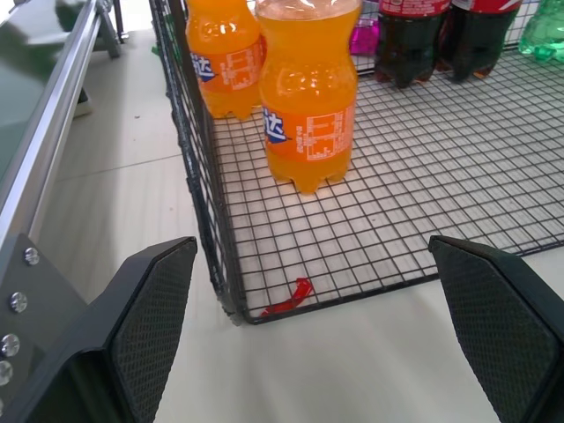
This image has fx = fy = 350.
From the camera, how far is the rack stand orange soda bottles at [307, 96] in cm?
19.8 centimetres.
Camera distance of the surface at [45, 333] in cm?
14.4 centimetres.
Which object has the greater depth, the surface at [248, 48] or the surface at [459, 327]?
The surface at [248, 48].
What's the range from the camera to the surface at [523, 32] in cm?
36.8 centimetres.
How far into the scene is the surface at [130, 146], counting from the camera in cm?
31.3 centimetres.
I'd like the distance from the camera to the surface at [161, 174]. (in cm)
28.1 centimetres.
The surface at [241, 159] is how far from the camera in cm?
28.8 centimetres.
